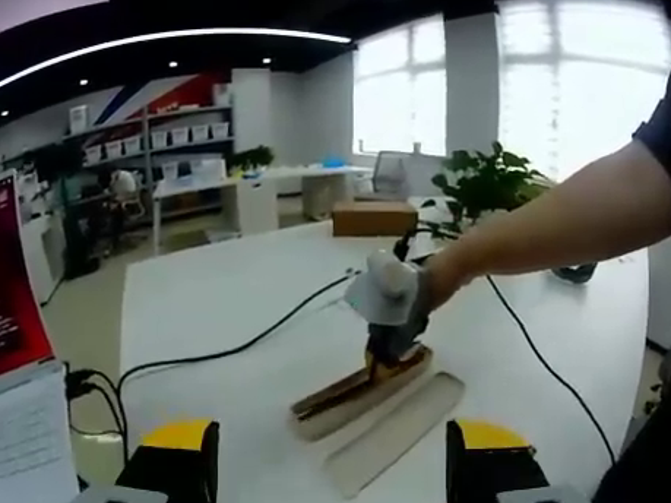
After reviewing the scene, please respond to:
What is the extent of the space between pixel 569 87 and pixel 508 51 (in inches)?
25.72

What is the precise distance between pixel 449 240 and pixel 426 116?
2.56m

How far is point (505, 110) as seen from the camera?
219.9 centimetres

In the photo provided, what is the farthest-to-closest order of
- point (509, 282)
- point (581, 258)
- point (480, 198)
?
point (480, 198)
point (509, 282)
point (581, 258)

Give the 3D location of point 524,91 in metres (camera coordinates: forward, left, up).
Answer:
(1.994, -1.557, 1.392)

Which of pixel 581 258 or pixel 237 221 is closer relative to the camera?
pixel 581 258

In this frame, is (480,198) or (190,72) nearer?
(480,198)

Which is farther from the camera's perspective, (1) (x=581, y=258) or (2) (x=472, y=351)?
(2) (x=472, y=351)

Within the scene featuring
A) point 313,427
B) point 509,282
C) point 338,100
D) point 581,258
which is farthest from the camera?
point 338,100

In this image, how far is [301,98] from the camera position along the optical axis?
5.26 metres

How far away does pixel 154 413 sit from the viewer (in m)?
0.34

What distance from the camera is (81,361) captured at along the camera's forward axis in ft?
4.70

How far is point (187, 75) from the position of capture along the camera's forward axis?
443.3 cm

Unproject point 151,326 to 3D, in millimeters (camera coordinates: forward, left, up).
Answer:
(555, 389, -149)

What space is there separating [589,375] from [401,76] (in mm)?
3668

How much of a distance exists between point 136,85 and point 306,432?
6.08m

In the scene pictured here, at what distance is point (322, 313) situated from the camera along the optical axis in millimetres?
610

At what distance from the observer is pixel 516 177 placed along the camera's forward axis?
38.68 inches

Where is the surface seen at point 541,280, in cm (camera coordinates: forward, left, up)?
(74.2, -58.9, -6.8)

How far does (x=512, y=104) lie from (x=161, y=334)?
284.6 cm

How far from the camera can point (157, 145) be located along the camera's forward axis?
4.34m

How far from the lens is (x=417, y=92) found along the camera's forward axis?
3.07 metres

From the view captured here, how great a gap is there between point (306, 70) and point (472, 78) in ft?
11.78
